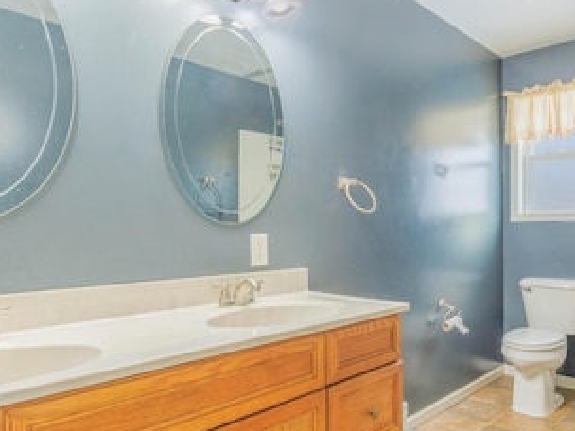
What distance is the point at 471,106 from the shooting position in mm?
2924

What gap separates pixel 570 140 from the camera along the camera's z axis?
286cm

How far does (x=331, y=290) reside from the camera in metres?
2.05

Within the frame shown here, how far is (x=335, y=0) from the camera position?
2135 mm

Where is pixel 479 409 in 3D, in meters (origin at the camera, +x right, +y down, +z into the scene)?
(1.20, 1.20, 2.59)

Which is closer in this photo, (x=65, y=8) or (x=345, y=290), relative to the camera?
(x=65, y=8)

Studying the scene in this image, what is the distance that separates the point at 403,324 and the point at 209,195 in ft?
4.34

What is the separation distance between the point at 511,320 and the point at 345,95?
85.0 inches

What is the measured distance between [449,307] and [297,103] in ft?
5.16

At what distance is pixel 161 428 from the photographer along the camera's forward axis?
1.00 meters

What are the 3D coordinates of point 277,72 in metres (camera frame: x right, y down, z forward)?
(-0.01, -0.58, 1.90)

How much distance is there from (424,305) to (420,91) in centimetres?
125

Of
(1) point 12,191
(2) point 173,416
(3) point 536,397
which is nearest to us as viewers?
(2) point 173,416

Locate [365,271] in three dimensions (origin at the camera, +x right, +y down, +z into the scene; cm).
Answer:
(41, 28, 221)

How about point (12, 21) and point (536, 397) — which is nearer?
point (12, 21)

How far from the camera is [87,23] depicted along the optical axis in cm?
146

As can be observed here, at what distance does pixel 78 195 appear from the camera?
1.43m

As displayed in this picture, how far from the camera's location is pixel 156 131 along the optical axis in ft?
5.19

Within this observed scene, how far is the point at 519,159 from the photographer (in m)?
3.12

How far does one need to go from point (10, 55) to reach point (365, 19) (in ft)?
5.07

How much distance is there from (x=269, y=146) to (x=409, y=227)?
1.02 metres

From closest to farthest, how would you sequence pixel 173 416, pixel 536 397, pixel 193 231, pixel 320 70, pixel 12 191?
pixel 173 416
pixel 12 191
pixel 193 231
pixel 320 70
pixel 536 397

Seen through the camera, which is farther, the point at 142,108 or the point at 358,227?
the point at 358,227
